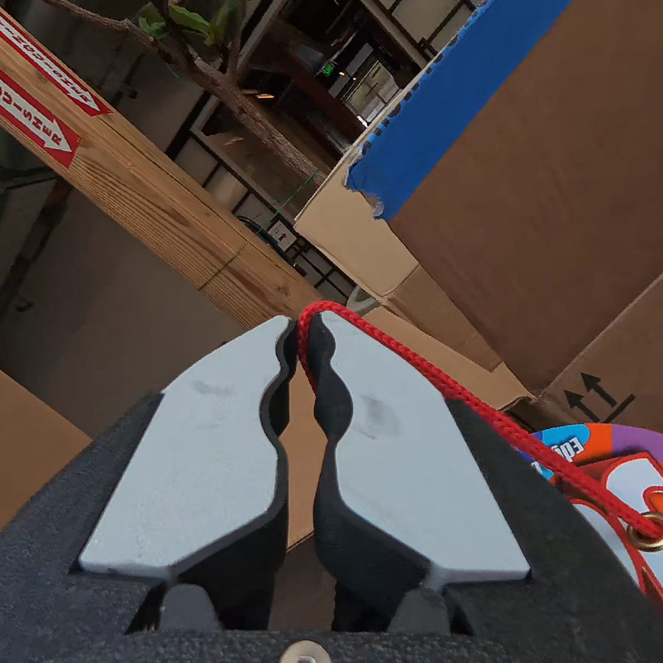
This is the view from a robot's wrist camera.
(1) With point (599,90) as zero, what's the depth of point (529,318)?
Solution: 43 mm
(2) Point (430,120) or point (300,23), farther from camera?
Solution: point (300,23)
(3) So how far away from us is point (411,206) in this picture?
Solution: 200 mm
